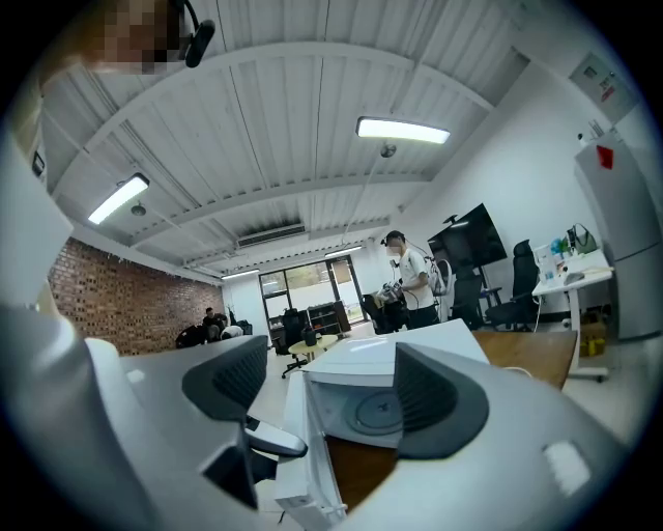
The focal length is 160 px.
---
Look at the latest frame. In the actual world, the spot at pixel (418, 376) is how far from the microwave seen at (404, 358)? Approx. 1.3 centimetres.
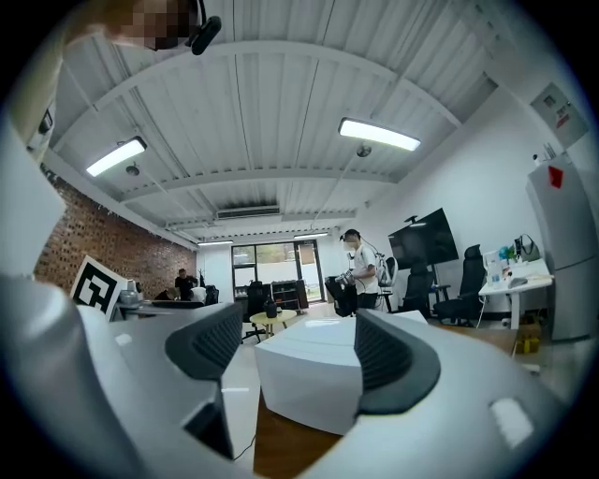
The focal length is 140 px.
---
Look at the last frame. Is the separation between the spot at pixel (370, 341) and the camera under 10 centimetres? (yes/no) Yes.
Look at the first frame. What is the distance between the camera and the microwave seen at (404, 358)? Approx. 6.6 centimetres.
